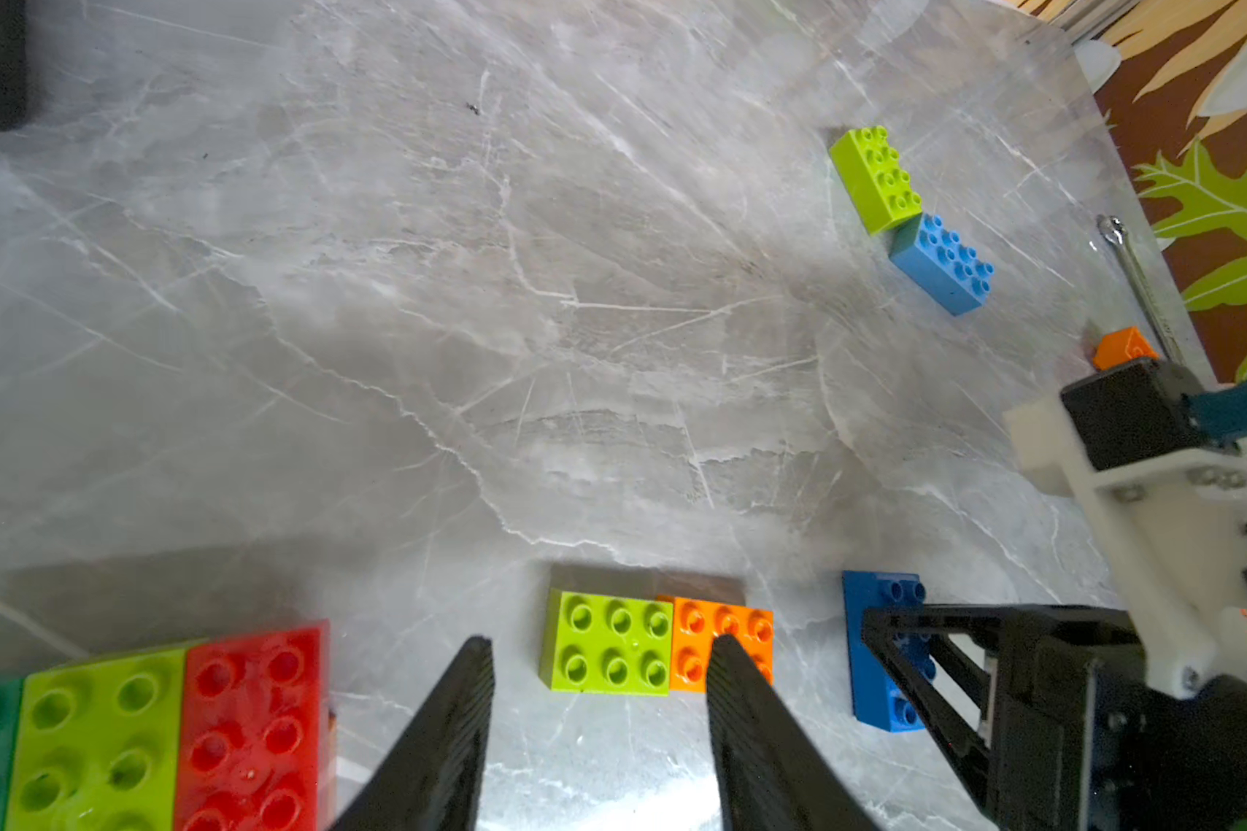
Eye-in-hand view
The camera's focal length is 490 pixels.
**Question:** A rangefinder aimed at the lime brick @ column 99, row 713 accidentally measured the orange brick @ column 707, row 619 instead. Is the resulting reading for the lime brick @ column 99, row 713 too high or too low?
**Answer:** too high

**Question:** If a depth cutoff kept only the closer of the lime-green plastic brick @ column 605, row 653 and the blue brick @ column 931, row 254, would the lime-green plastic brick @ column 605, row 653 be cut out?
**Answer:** no

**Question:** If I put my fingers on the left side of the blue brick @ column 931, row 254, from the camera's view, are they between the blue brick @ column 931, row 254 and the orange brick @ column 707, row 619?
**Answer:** yes

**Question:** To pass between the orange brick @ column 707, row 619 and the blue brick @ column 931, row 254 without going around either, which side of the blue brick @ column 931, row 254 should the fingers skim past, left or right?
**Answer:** left

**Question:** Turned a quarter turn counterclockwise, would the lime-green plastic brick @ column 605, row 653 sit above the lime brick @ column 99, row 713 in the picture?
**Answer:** yes

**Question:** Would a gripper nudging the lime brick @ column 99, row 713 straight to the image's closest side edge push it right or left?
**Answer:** left

